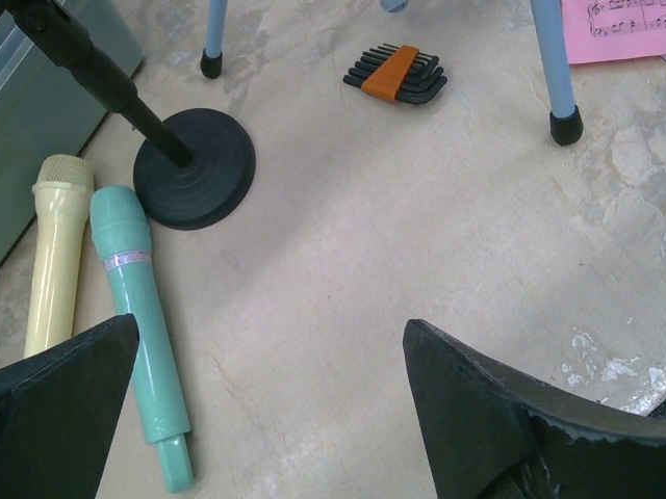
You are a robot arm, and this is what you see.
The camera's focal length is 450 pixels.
If the tan microphone near x=63, y=187 is going to bump into the orange plastic clip by moving sideways, it has to move which way in the picture, left or right?
right
If the orange plastic clip slides right in the image, does the sideways gap between it and the teal microphone near x=119, y=222 get smaller?
no
Which of the orange plastic clip or the teal microphone near x=119, y=222 has the larger y coordinate if y increases upward in the image?
the orange plastic clip
